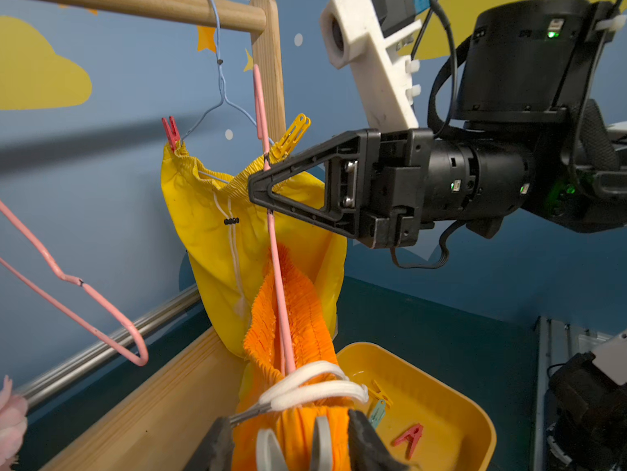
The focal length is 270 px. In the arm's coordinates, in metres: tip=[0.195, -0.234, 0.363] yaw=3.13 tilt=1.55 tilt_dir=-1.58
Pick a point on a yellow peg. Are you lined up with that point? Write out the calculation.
Yellow peg: pixel (294, 131)
Where the gripper would land if it went straight down: (293, 458)
Gap right in the image ≈ 0.011 m
Gap up in the image ≈ 0.299 m
Image right, in the arm's axes = (cos(yaw), sin(yaw)) = (cos(3.13), sin(3.13)) = (-1.000, 0.012)
Image up, in the arm's axes = (-sin(yaw), cos(yaw)) = (-0.012, -1.000)
Move = gap right × image right + gap up × image up = 0.011 × (-1.000, 0.012) + 0.299 × (-0.012, -1.000) = (-0.015, -0.299) m
Goal = tip + move = (0.195, -0.234) + (-0.015, -0.299) = (0.180, -0.533) m
Length of the move = √((-0.015)² + (-0.299)²) = 0.299 m
Lined up (within 0.02 m)? 0.299 ≥ 0.02, so no
